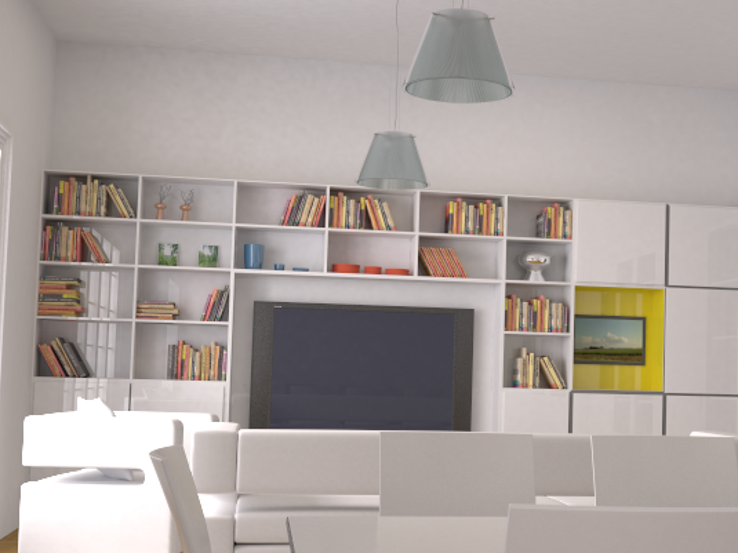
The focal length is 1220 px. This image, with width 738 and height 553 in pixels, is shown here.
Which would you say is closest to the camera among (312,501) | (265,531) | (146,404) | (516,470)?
(516,470)

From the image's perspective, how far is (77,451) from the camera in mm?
6444

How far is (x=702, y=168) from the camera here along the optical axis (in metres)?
9.76

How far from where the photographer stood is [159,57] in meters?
9.45

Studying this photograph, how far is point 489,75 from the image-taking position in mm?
4765

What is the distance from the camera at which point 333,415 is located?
30.2 feet

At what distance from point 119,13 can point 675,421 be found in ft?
16.4

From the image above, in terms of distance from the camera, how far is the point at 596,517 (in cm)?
166

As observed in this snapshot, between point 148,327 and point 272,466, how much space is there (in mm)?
4262

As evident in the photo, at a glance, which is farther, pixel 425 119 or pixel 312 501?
pixel 425 119

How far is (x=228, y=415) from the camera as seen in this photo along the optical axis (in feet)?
29.3

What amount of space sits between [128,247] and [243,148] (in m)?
1.13

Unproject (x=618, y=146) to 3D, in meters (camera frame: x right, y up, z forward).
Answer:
(2.01, 1.05, 9.72)

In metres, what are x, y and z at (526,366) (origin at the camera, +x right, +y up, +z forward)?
(1.19, -0.68, 9.20)

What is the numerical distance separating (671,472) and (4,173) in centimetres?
515

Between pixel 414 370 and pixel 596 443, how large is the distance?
18.2 ft

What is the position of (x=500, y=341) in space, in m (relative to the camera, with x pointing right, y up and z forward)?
(0.99, -0.49, 9.15)

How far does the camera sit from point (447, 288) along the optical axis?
9418 millimetres

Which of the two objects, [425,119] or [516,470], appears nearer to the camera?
[516,470]

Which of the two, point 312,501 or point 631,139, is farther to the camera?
point 631,139

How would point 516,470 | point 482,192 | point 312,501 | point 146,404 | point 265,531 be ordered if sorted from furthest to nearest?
1. point 482,192
2. point 146,404
3. point 312,501
4. point 265,531
5. point 516,470

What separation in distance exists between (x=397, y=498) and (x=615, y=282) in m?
5.91

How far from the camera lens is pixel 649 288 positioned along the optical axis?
9313 mm
